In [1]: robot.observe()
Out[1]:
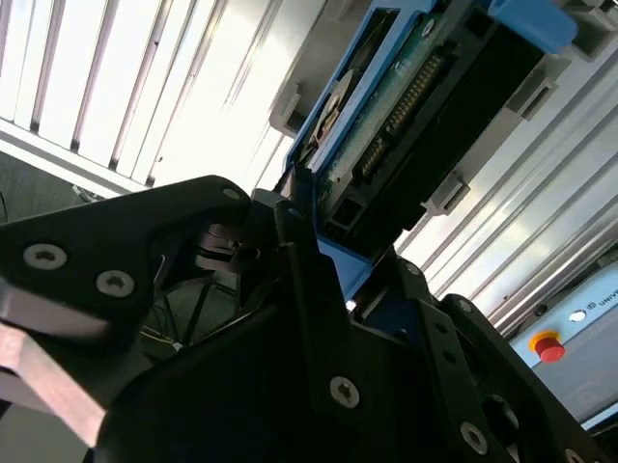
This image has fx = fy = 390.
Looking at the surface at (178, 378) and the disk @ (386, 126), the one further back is the disk @ (386, 126).
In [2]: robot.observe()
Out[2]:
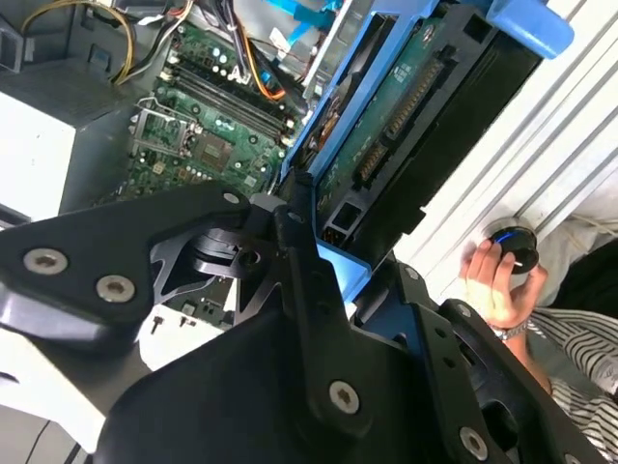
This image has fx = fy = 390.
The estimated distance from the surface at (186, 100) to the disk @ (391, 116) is 39.0cm.
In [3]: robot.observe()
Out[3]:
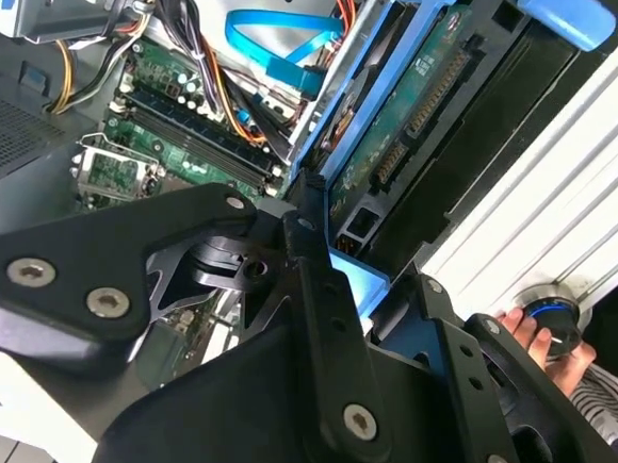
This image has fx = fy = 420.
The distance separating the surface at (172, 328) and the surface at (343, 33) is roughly 34.0cm.
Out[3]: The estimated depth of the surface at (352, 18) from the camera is 25.7cm.
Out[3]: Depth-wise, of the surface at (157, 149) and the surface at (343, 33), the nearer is the surface at (343, 33).
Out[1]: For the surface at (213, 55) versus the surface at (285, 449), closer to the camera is the surface at (285, 449).
